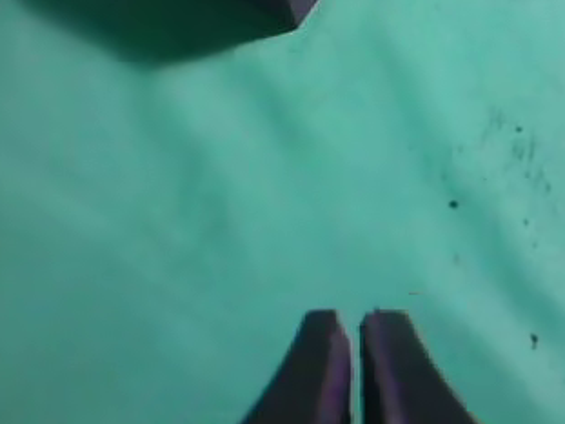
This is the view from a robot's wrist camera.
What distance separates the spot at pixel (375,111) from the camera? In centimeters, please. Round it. The camera is 41 cm from the spot at pixel (375,111).
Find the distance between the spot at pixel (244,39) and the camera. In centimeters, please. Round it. Roughly 43 cm.
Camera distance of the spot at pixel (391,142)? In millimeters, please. Its depth is about 402 mm.
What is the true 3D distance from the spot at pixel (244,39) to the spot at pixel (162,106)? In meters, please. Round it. 0.05 m
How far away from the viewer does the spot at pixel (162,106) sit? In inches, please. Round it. 17 in.
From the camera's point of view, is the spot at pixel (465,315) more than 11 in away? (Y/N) Y
